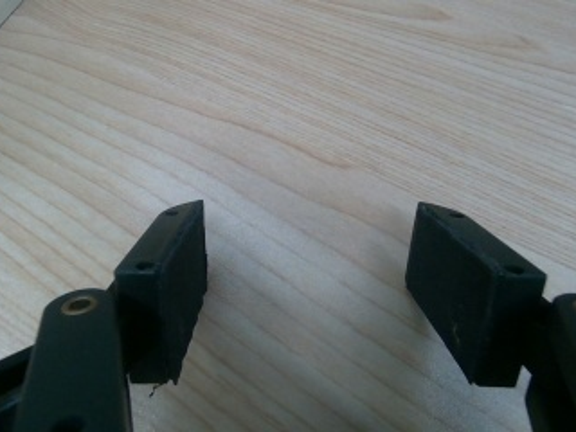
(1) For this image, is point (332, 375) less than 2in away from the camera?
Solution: Nope.
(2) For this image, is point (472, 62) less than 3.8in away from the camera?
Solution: Nope.
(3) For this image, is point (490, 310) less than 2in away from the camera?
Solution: Nope.
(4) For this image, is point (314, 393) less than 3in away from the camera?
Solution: Nope.
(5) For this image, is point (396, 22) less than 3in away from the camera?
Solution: Nope.
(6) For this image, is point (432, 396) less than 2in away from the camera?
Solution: Nope.
